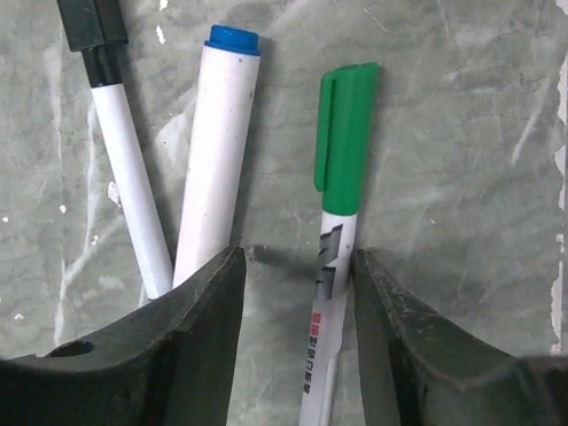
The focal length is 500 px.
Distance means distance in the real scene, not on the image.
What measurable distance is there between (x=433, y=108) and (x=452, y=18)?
2.4 cm

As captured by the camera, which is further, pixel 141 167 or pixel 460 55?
pixel 141 167

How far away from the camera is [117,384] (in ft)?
0.186

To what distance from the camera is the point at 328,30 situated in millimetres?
134

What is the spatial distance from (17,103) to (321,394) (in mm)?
134

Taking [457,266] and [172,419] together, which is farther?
[457,266]

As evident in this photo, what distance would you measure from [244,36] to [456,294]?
0.318ft

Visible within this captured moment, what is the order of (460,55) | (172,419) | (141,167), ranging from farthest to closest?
1. (141,167)
2. (460,55)
3. (172,419)

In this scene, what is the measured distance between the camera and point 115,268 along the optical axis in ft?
0.566

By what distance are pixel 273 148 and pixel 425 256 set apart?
5.6 cm

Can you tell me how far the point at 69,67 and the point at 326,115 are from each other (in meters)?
0.082

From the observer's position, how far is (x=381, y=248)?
0.490 feet

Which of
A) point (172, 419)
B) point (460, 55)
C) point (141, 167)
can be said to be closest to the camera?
point (172, 419)

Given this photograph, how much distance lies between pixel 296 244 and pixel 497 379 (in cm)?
11.8

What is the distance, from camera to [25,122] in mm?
163

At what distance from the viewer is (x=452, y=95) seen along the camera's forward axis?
0.132 metres

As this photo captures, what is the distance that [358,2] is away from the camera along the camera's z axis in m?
0.130

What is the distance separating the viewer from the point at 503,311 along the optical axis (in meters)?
0.147

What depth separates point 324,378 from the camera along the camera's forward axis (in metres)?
0.157

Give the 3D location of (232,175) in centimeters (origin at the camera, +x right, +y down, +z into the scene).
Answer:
(-1.5, -1.1, 14.5)

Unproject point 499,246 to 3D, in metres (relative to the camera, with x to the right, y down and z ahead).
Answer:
(0.063, 0.010, 0.141)

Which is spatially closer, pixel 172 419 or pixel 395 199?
pixel 172 419

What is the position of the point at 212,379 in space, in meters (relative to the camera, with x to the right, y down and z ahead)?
(-0.014, 0.034, 0.103)
